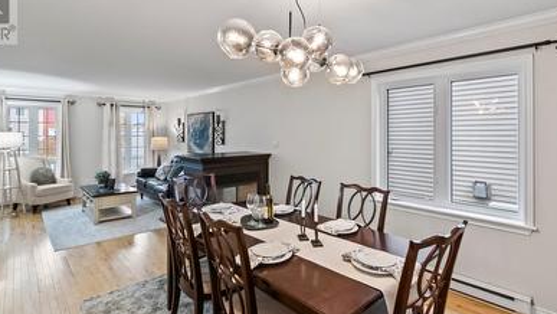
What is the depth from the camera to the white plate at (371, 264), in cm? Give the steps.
Opposite edges: (348, 259), (394, 267)
Real size parallel to the image plane ~ 24.1 cm
Apparent size = sqrt((394 - 348)**2 + (267 - 259)**2) = 47 px
Focal length ~ 310 px
Depth = focal length * real size / apparent size = 310 * 24.1 / 47 = 159.0 cm
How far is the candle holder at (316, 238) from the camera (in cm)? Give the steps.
Opposite edges: (313, 227), (320, 247)
Real size parallel to the image plane ~ 13.3 cm
Apparent size = sqrt((320 - 313)**2 + (247 - 227)**2) = 21 px
Depth = focal length * real size / apparent size = 310 * 13.3 / 21 = 196.3 cm
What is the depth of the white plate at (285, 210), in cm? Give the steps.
Opposite edges: (273, 209), (295, 209)
Real size parallel to the image plane ~ 19.6 cm
Apparent size = 295 - 273 = 22 px
Depth = focal length * real size / apparent size = 310 * 19.6 / 22 = 276.2 cm
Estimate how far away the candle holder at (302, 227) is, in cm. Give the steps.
Opposite edges: (300, 209), (303, 241)
Real size parallel to the image plane ~ 21.9 cm
Apparent size = sqrt((303 - 300)**2 + (241 - 209)**2) = 32 px
Depth = focal length * real size / apparent size = 310 * 21.9 / 32 = 212.2 cm
